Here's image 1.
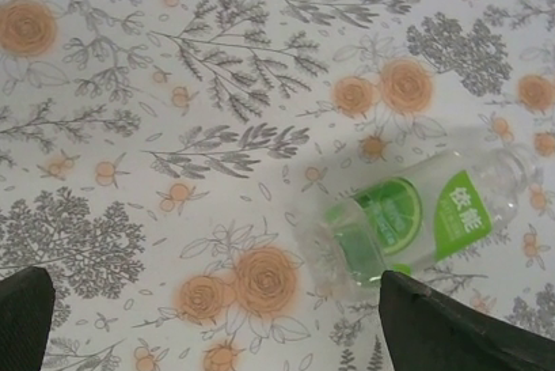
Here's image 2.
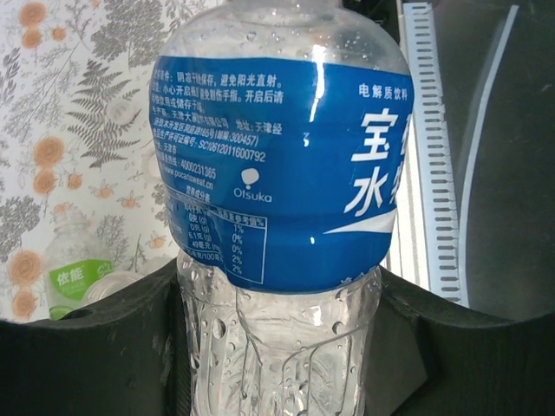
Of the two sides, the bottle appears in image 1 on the right.
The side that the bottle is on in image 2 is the left.
